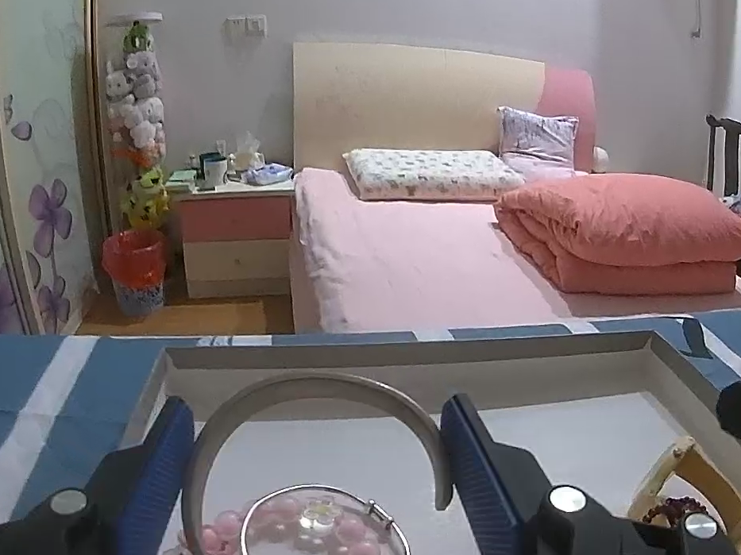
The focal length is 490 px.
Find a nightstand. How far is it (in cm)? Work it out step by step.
Position in the image: (234, 228)
Opposite edges: (233, 183), (238, 296)
Apparent span = √((238 − 233)² + (296 − 183)²) = 113 px
Real span ≈ 45.9 cm
Depth = focal length × real span ÷ apparent span = 490 × 45.9 ÷ 113 = 199.0 cm
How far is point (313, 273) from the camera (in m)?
1.281
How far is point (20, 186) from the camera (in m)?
1.302
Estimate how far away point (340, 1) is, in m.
1.844
